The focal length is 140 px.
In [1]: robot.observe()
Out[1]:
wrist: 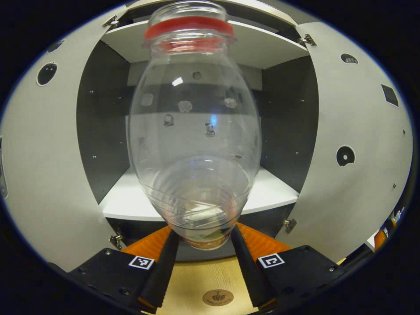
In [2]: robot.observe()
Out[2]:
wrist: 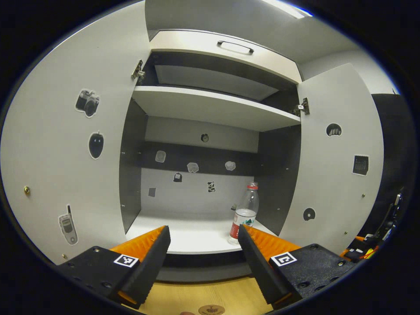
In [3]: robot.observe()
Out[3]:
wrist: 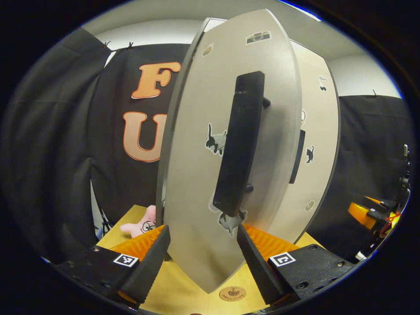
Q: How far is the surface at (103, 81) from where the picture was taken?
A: about 555 millimetres
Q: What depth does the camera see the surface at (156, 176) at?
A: about 709 millimetres
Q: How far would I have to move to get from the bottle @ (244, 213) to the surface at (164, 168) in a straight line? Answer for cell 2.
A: about 363 millimetres
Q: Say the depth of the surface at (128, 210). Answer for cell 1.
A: about 225 millimetres
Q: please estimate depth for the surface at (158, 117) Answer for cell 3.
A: about 657 millimetres
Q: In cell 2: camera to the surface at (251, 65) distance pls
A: about 314 millimetres
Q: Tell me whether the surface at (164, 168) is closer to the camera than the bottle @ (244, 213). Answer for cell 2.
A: no
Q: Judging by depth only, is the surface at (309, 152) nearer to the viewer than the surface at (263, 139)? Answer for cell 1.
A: yes
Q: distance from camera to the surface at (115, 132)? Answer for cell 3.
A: about 655 millimetres
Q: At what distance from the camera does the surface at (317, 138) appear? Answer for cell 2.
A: about 283 millimetres
